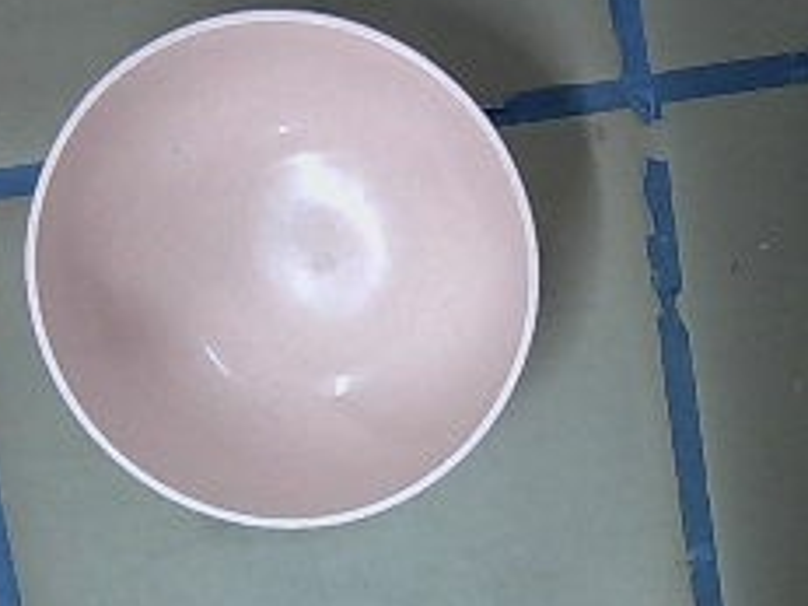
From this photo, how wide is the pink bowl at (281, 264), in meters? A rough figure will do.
0.15
